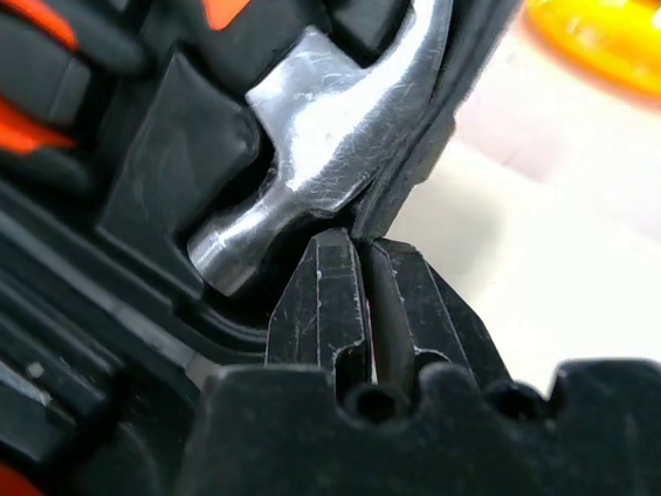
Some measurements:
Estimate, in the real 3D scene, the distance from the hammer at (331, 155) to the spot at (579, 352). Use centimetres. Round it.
The Euclidean distance from the hammer at (331, 155) to the spot at (579, 352) measures 14 cm.

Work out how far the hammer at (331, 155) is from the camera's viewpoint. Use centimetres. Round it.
Seen from the camera, the hammer at (331, 155) lies at a depth of 10 cm.

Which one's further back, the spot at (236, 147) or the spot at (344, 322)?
Between the spot at (344, 322) and the spot at (236, 147), the one that lies farther from the camera is the spot at (236, 147).

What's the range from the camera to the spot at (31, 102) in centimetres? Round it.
The scene depth at the spot at (31, 102) is 13 cm.

